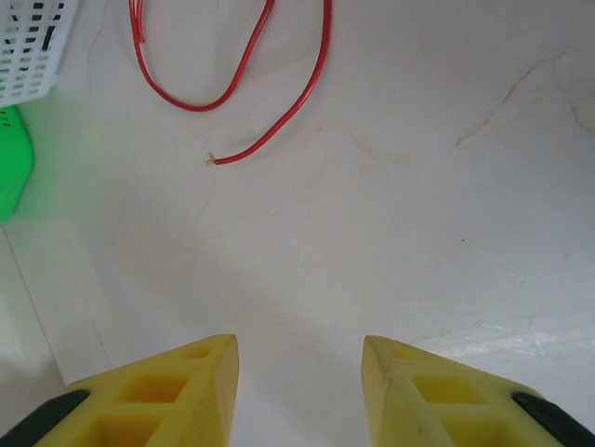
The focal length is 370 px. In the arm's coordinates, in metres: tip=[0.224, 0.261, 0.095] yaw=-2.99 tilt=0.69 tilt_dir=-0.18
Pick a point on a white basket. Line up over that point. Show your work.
White basket: pixel (33, 25)
Going straight down, the gripper lands at: (418, 263)
Offset right in the picture: about -0.265 m
Offset up in the picture: about 0.124 m
Picture right, in the arm's axes = (cos(yaw), sin(yaw)) = (cos(-2.99), sin(-2.99)) = (-0.989, -0.151)
Picture up, in the arm's axes = (-sin(yaw), cos(yaw)) = (0.151, -0.989)
Move = offset right * picture right + offset up * picture up = -0.265 * (-0.989, -0.151) + 0.124 * (0.151, -0.989) = (0.281, -0.083) m
Goal = tip + move = (0.224, 0.261) + (0.281, -0.083) = (0.505, 0.178) m
Length of the move = sqrt(0.281^2 + (-0.083)^2) = 0.293 m
Lined up before moving (within 0.02 m)? 0.293 >= 0.02, so no
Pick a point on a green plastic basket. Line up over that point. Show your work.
Green plastic basket: pixel (15, 143)
Going straight down, the gripper lands at: (418, 263)
Offset right in the picture: about -0.423 m
Offset up in the picture: about 0.040 m
Picture right, in the arm's axes = (cos(yaw), sin(yaw)) = (cos(-2.99), sin(-2.99)) = (-0.989, -0.151)
Picture up, in the arm's axes = (-sin(yaw), cos(yaw)) = (0.151, -0.989)
Move = offset right * picture right + offset up * picture up = -0.423 * (-0.989, -0.151) + 0.040 * (0.151, -0.989) = (0.424, 0.024) m
Goal = tip + move = (0.224, 0.261) + (0.424, 0.024) = (0.648, 0.285) m
Length of the move = sqrt(0.424^2 + 0.024^2) = 0.425 m
Lined up before moving (within 0.02 m)? 0.425 >= 0.02, so no
